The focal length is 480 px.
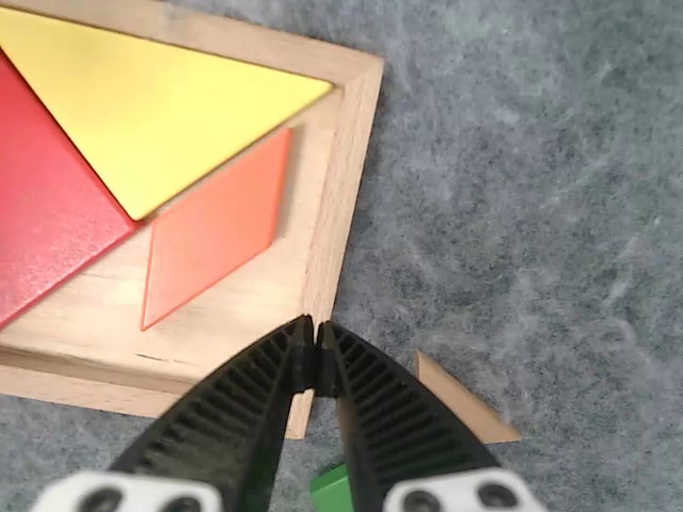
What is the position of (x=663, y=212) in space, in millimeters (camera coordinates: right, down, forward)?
(105, -15, 162)

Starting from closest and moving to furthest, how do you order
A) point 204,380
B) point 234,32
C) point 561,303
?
point 204,380, point 234,32, point 561,303

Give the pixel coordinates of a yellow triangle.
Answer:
(151, 107)

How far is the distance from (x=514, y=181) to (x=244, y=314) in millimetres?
98

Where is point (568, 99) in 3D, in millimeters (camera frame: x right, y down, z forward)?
(69, -50, 153)

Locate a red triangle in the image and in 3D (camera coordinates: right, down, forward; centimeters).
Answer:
[43, 213], at (-9.1, -1.3, 14.3)

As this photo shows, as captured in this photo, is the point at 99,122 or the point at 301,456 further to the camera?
the point at 301,456

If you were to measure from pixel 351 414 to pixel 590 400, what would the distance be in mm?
117

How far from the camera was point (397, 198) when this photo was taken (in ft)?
0.51

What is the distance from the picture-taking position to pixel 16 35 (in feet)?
0.44

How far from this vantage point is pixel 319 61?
141 mm

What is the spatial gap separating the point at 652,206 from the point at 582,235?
0.083ft

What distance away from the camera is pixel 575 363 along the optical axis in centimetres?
17.0

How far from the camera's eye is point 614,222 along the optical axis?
0.530 feet

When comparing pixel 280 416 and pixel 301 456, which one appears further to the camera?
pixel 301 456

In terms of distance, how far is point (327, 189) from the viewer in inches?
5.91

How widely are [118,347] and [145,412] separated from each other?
23mm

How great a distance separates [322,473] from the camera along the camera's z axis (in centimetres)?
17.3

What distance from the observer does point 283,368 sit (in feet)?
0.35

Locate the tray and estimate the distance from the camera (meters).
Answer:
(342,181), 0.149 meters
